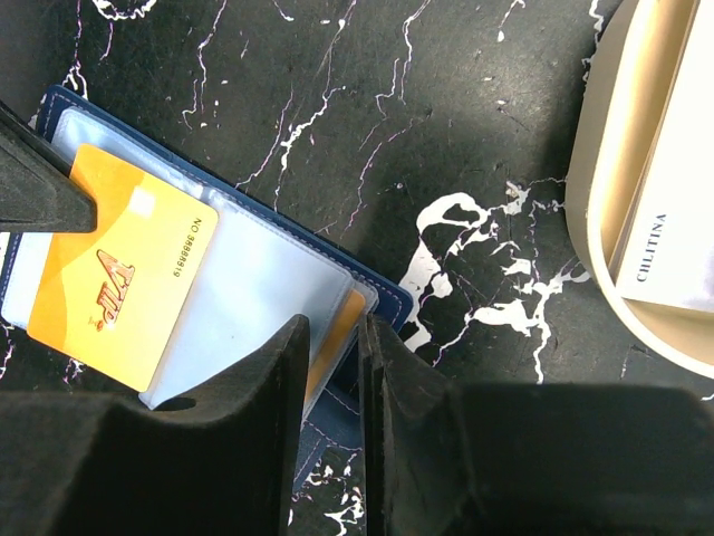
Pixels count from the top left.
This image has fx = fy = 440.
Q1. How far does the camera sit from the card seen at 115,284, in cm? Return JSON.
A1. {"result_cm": 16.7}

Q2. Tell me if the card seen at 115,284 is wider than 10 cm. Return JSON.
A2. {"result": false}

